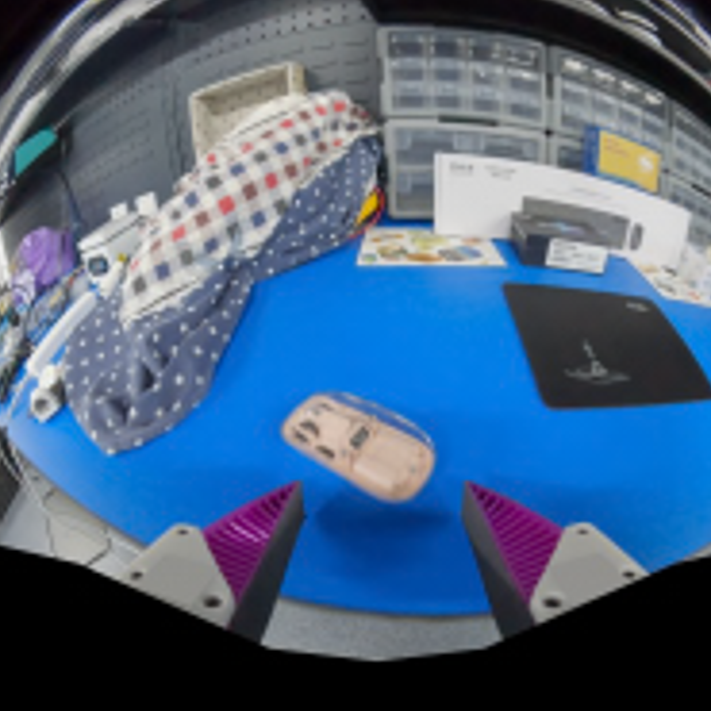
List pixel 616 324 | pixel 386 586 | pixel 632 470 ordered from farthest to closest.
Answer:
pixel 616 324 > pixel 632 470 > pixel 386 586

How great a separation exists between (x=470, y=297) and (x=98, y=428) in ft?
1.403

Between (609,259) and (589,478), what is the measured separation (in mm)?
468

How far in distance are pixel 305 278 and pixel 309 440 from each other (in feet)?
0.899

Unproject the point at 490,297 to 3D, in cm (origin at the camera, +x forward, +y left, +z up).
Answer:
(37.2, -15.8, 6.9)

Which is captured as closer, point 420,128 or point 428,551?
point 428,551

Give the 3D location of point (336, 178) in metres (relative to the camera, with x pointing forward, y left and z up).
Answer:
(0.464, 0.033, 0.270)

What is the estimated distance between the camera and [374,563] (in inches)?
6.71

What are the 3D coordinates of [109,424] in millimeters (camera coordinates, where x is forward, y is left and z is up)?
(247, 234, -64)

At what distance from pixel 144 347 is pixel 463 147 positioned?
0.549m

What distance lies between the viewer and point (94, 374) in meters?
0.323

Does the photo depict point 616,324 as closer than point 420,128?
Yes

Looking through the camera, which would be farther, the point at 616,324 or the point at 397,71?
the point at 397,71

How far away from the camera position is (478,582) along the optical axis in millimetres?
151

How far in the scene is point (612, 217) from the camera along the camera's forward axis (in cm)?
41.6

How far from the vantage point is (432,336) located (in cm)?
32.8

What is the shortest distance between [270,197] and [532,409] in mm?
399

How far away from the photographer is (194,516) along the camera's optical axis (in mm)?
199

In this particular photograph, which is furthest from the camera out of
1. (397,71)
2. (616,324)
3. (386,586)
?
(397,71)

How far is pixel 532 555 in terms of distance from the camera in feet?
0.266

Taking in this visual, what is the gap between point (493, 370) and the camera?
28.2cm

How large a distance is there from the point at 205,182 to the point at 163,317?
0.601ft

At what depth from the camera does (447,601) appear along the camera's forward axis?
14.5 centimetres
